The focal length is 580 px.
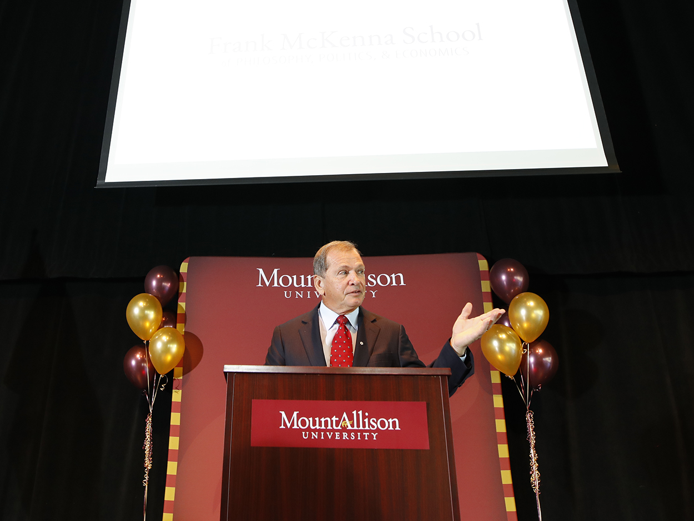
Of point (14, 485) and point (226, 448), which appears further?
point (14, 485)

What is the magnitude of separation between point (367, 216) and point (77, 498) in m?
2.26

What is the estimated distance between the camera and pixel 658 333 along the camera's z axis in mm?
3288

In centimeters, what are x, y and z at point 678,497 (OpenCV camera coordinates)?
(171, 122, 301)

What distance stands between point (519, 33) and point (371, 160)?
1.23 metres

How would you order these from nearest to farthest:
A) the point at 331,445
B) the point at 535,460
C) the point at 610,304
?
the point at 331,445, the point at 535,460, the point at 610,304

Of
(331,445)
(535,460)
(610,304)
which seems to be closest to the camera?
(331,445)

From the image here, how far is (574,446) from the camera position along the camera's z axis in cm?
312

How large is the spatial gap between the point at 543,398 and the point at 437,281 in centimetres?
88

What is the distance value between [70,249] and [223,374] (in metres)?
1.25

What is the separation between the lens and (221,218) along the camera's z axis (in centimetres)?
354

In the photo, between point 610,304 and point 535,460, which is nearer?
point 535,460

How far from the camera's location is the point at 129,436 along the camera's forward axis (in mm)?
3192

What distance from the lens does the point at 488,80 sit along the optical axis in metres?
3.34

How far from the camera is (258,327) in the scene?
3.14 metres

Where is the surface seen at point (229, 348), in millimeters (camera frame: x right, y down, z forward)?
(-635, 473, 3090)

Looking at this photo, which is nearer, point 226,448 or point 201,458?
point 226,448

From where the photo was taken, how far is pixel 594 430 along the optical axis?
3155 millimetres

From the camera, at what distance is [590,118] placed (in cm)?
321

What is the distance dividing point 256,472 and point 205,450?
5.31 feet

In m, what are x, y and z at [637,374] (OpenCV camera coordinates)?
(1.62, 0.63, 3.24)

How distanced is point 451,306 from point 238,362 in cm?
118

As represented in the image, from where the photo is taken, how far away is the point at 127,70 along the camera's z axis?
11.4ft
